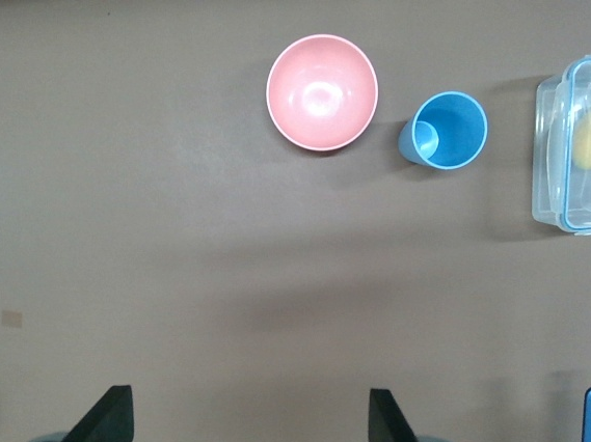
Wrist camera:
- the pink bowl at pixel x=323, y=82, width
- 13.5 centimetres
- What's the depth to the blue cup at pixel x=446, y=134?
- 51.9 centimetres
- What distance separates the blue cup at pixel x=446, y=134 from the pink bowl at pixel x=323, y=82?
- 17.3 centimetres
